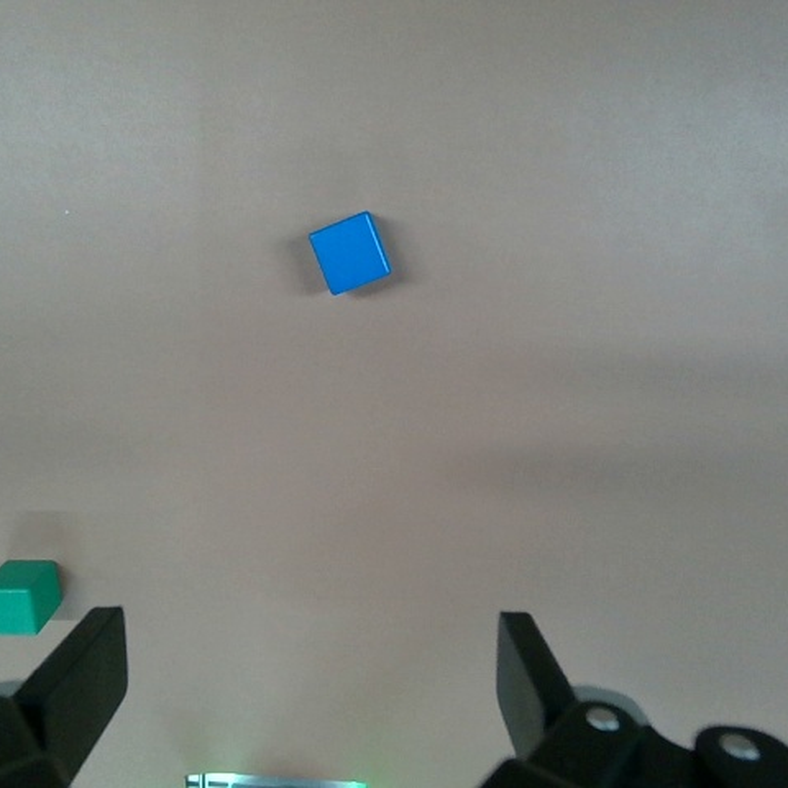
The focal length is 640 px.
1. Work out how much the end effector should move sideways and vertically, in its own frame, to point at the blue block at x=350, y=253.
Right by 0.006 m, up by 0.130 m
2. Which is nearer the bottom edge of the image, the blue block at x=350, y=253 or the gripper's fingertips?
The gripper's fingertips
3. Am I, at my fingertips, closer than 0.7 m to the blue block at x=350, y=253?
Yes
